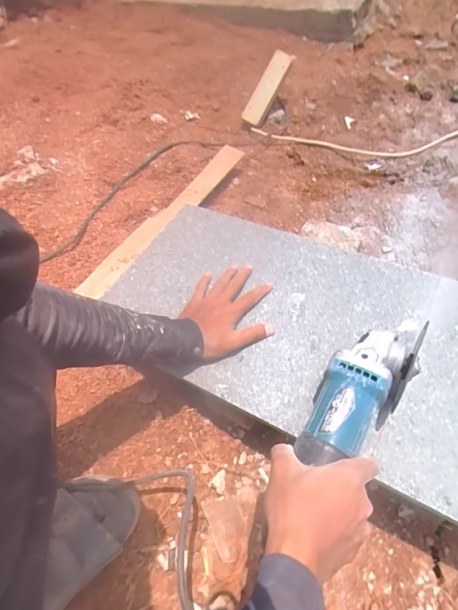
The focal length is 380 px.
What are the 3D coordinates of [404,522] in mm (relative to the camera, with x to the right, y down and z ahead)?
(219, 271, 471)

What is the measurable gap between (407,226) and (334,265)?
0.865 feet

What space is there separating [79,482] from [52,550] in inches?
3.13

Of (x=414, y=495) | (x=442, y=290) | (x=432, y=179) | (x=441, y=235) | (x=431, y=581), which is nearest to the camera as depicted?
(x=414, y=495)

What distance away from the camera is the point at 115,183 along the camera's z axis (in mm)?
836

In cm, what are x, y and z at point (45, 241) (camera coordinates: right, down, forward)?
(-36.2, -12.6, 74.6)

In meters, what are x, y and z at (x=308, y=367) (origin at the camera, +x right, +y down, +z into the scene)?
(0.101, 0.079, 0.479)

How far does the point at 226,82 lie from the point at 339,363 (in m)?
1.017

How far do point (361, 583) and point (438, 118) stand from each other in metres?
1.107

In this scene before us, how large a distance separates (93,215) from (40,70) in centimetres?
58.3

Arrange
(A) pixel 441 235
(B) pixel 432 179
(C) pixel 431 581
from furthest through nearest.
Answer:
(B) pixel 432 179 → (A) pixel 441 235 → (C) pixel 431 581

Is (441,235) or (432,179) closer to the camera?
(441,235)

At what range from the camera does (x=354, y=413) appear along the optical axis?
364 millimetres

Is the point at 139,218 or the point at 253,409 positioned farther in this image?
the point at 139,218

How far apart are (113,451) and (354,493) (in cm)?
34.2

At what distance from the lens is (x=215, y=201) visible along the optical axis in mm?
789

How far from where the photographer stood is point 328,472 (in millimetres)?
316

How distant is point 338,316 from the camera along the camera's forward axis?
1.692 feet

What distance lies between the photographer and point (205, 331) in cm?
49.2

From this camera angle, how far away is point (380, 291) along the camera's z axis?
1.735ft

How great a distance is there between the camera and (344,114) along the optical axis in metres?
1.029

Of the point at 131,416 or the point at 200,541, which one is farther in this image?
the point at 131,416

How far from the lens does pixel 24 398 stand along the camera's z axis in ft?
0.499
